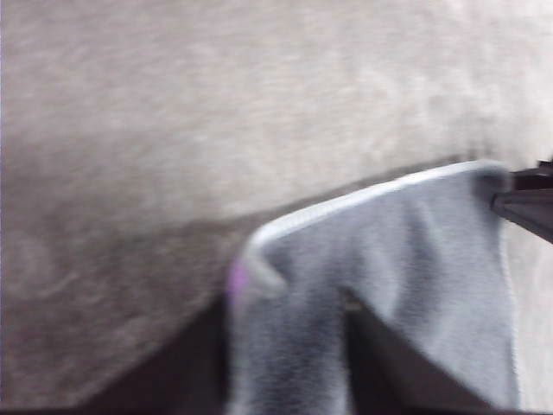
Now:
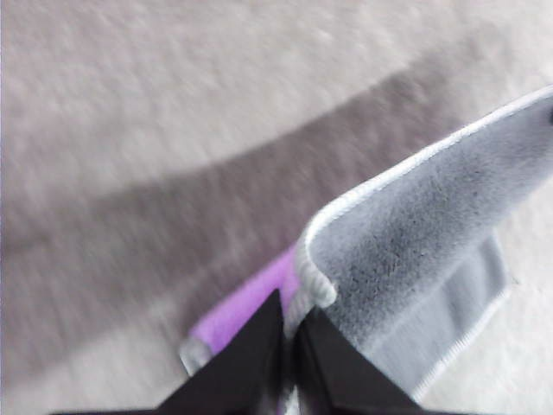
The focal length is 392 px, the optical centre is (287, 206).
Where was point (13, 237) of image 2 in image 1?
out of view
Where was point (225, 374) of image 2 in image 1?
on the gripper
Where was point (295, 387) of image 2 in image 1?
on the gripper
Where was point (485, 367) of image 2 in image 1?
out of view
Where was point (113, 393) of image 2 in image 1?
out of view
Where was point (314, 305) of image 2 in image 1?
on the gripper
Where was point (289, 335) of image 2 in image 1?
on the gripper
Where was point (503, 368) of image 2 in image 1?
out of view
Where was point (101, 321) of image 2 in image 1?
out of view
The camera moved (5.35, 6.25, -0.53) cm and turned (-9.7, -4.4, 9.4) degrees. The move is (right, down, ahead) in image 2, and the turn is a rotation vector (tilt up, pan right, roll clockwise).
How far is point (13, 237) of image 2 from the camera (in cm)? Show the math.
Match in image 1: out of view, so can't triangulate
Estimated depth ≈ 11.9 cm
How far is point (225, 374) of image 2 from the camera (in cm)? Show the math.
Match in image 1: it moves with the camera, so can't triangulate
Estimated depth ≈ 7.7 cm
